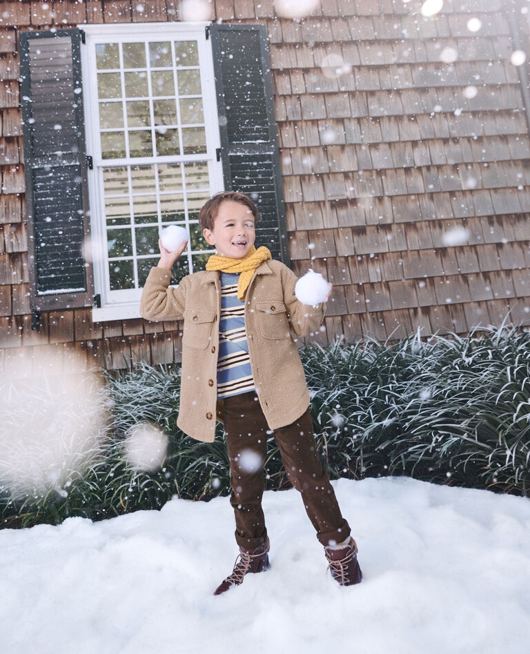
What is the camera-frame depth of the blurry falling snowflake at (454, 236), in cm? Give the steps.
Opposite edges: (441, 236), (469, 236)
True size parallel to the image plane ≈ 24.0 cm
Size in the image = 469 − 441 = 28 px
Focal length ≈ 470 px
Depth = focal length × true size / size in the image = 470 × 24.0 / 28 = 402.9 cm
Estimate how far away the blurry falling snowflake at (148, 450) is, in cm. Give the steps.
Opposite edges: (145, 423), (145, 471)
True size parallel to the image plane ≈ 27.2 cm
Size in the image = 471 − 423 = 48 px
Depth = focal length × true size / size in the image = 470 × 27.2 / 48 = 266.3 cm
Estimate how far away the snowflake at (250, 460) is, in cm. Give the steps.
Opposite edges: (238, 461), (263, 461)
True size parallel to the image plane ≈ 8.8 cm
Size in the image = 263 − 238 = 25 px
Depth = focal length × true size / size in the image = 470 × 8.8 / 25 = 165.4 cm
